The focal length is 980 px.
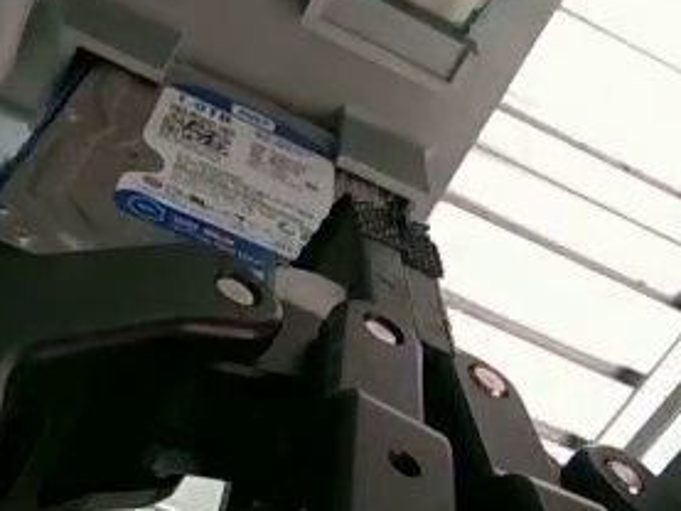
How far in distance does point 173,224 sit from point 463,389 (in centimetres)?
13.3

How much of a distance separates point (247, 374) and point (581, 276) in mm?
298

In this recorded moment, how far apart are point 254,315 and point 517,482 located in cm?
3.4

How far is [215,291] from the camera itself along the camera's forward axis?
11.0 centimetres

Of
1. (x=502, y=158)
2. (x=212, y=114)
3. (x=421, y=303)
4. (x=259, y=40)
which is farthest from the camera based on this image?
(x=502, y=158)

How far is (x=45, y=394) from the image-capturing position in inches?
3.63

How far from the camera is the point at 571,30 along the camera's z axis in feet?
1.118

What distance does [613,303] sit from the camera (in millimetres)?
393

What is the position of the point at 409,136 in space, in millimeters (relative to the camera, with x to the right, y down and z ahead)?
(24, -42, 350)

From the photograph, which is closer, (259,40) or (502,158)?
(259,40)

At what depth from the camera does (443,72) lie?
1.089ft

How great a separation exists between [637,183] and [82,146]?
0.211 m

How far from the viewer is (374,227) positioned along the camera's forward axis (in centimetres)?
15.9

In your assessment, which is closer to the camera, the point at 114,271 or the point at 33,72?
the point at 114,271

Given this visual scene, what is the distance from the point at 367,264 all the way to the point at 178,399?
4.7 centimetres

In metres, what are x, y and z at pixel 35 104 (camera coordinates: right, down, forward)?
(-0.109, -0.054, 0.350)

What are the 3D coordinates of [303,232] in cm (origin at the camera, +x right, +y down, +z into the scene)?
(-1.0, -0.6, 27.0)

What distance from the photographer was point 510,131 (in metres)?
0.358

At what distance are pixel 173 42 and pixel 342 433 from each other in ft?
0.828

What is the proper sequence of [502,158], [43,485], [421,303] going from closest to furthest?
[43,485]
[421,303]
[502,158]

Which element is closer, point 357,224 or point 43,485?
point 43,485

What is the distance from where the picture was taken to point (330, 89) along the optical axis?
0.342 m

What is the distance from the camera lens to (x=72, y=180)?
23.6 centimetres
